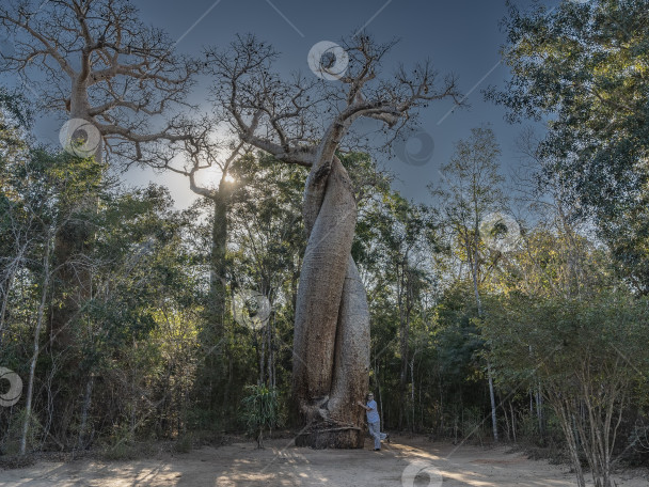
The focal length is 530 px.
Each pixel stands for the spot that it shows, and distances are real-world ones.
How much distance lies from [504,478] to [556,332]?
3.00 meters

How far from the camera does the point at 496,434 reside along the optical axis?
1180cm

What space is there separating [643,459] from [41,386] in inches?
348

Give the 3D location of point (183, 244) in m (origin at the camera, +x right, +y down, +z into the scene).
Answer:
(-3.62, 0.01, 13.55)

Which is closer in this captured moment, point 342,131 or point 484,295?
point 484,295

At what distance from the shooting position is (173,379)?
991 centimetres

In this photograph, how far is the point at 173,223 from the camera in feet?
42.5

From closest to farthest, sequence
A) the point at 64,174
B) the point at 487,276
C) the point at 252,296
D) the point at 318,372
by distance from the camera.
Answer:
the point at 64,174 < the point at 318,372 < the point at 252,296 < the point at 487,276

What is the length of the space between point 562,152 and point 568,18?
232 cm

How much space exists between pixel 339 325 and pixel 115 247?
175 inches

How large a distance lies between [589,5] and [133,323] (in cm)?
901

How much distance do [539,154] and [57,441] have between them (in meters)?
9.32

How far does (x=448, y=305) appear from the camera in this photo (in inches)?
583

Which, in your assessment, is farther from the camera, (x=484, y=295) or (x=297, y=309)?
(x=297, y=309)

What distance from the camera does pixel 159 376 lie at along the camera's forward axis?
9.68 meters

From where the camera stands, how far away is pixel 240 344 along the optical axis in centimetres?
1436

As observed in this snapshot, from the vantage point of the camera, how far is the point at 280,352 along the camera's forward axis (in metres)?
14.4

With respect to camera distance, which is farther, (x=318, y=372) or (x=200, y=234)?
(x=200, y=234)

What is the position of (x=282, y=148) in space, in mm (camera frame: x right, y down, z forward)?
(-939, -2095, 11809)

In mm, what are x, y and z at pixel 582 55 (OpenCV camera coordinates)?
(4305, -3149, 9022)

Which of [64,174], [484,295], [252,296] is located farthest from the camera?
[252,296]

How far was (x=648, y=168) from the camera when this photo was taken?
311 inches

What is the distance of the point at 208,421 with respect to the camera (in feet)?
37.2
